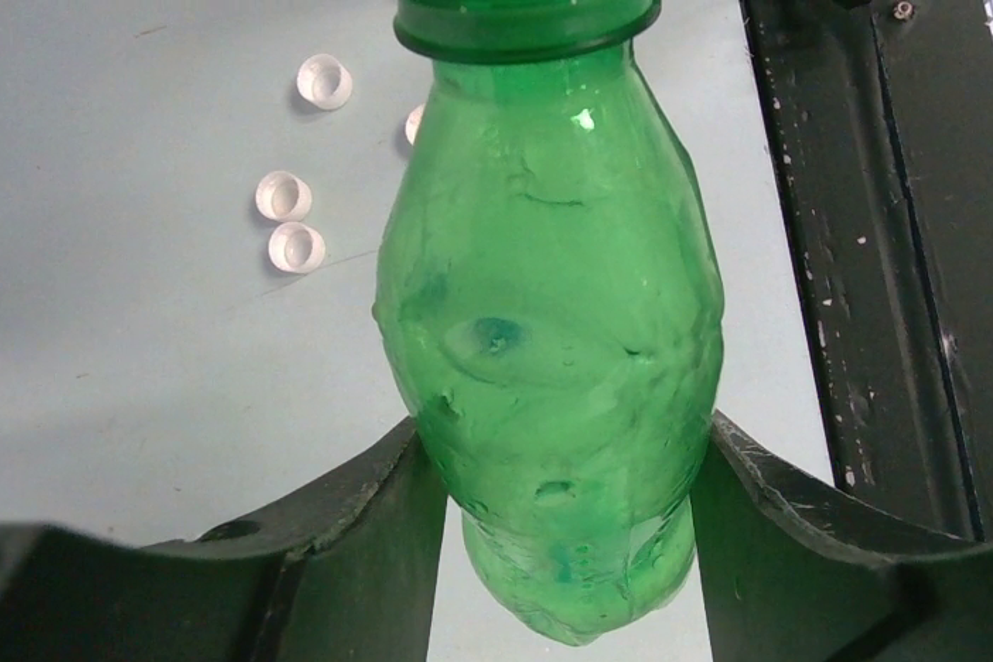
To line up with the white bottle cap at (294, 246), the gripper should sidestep left.
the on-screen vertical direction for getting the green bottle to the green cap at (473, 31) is up
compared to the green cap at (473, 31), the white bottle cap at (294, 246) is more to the left in this shot.
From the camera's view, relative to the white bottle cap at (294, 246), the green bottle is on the right.
